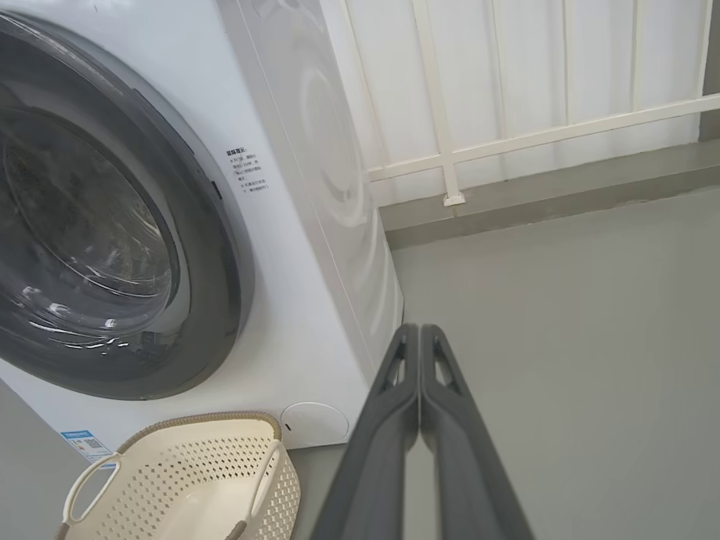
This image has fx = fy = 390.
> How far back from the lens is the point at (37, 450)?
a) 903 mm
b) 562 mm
a
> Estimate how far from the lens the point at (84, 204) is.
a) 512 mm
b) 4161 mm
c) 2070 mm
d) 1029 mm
a
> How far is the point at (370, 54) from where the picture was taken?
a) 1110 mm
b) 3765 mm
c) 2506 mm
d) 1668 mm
a
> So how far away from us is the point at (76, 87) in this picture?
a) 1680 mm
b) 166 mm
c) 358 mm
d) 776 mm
c
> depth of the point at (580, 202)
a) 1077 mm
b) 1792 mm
a
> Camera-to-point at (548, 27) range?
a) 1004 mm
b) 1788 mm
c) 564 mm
a
